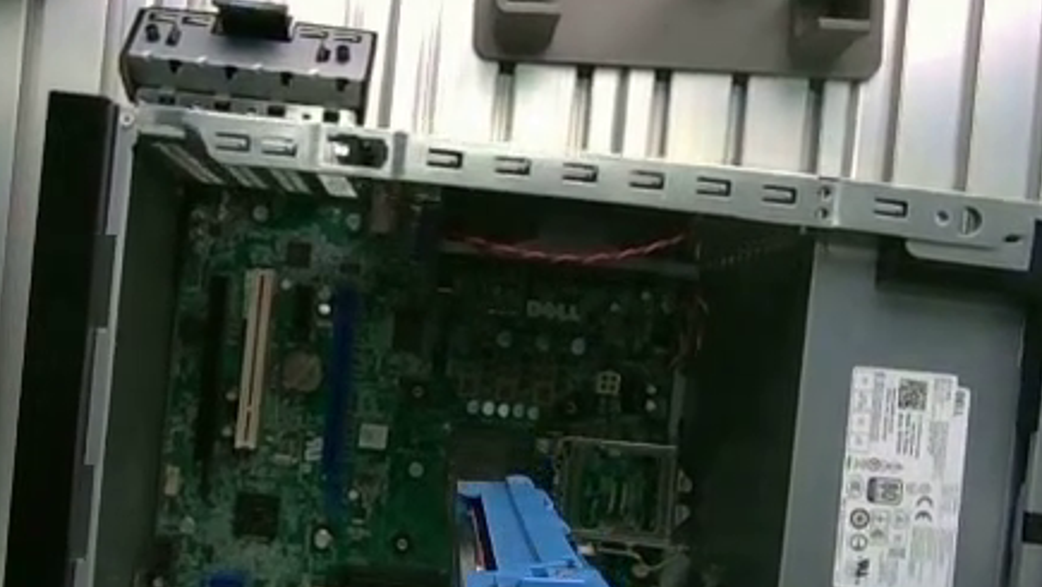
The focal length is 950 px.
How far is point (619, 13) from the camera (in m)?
0.473
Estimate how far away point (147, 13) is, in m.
0.352
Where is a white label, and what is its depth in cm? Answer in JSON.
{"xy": [906, 427], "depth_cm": 32.6}
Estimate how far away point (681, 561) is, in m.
0.480
